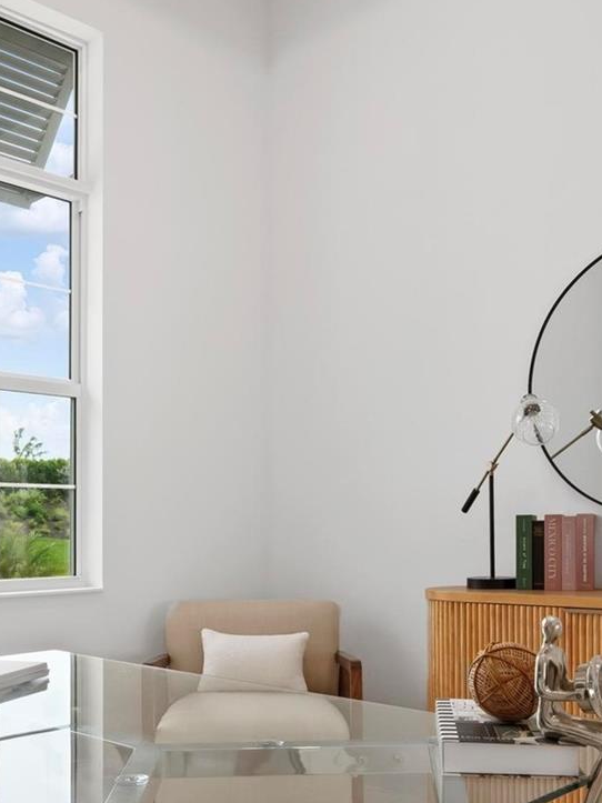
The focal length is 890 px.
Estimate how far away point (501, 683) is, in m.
1.15
